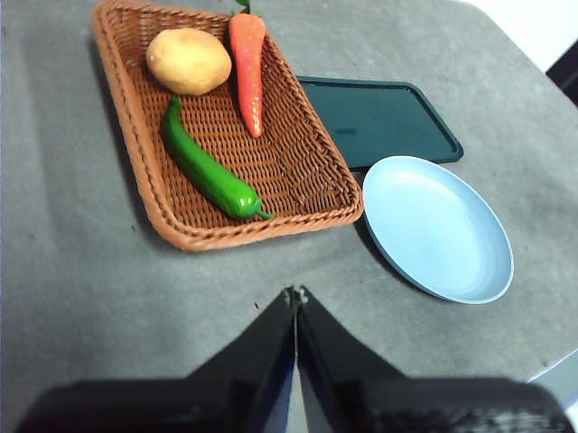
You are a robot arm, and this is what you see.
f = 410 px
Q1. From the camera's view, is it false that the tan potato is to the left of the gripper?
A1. no

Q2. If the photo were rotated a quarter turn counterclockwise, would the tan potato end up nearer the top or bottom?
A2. bottom

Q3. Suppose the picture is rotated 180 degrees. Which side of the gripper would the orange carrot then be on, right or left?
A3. right

